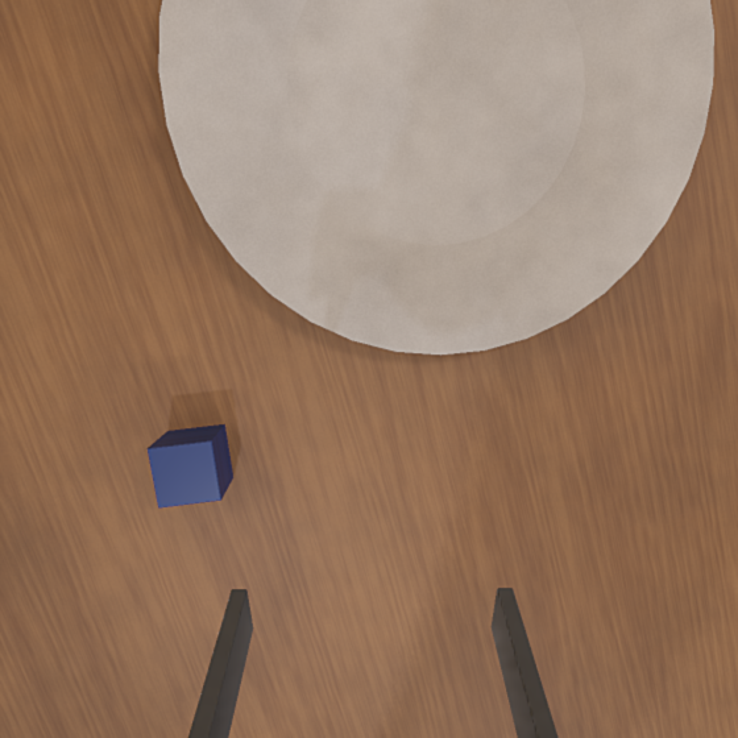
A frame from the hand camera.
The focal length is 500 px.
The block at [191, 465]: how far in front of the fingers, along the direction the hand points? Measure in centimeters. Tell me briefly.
Looks like 8.9 cm.
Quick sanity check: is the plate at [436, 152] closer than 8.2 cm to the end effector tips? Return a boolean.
false
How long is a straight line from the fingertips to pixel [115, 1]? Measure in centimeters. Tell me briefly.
Something like 26.1 cm.
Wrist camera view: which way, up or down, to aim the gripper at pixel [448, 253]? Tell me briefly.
Up in the wrist-cam view.
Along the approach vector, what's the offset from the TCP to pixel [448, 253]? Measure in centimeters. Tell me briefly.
Something like 14.6 cm.
